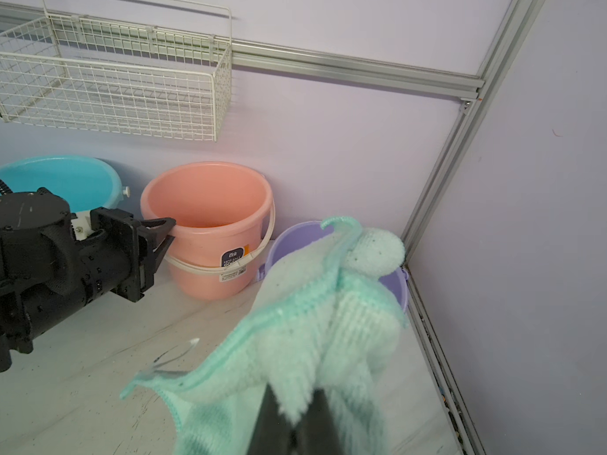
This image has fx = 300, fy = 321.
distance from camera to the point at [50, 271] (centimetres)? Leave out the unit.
24.9
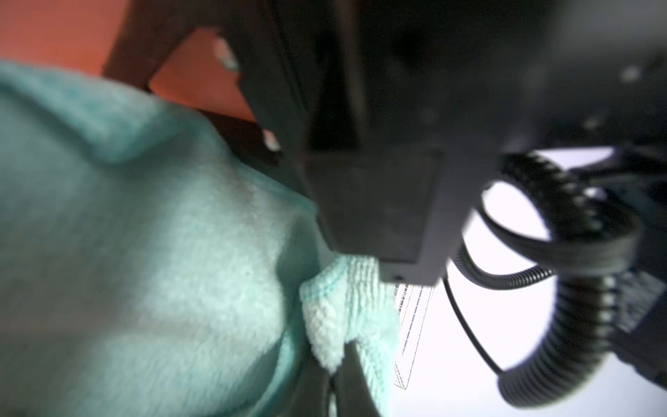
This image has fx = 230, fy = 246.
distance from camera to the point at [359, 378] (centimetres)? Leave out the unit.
6.6
